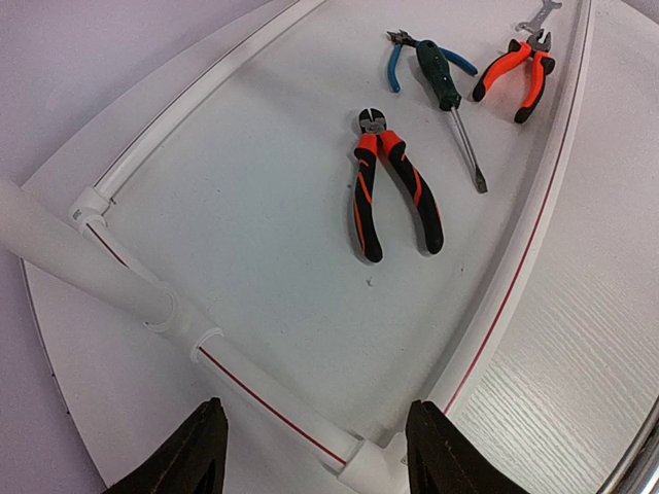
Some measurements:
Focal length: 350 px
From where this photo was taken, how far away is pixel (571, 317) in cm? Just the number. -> 22.4
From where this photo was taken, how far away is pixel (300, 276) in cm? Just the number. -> 27.6
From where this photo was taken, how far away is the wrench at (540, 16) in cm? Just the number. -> 39.5
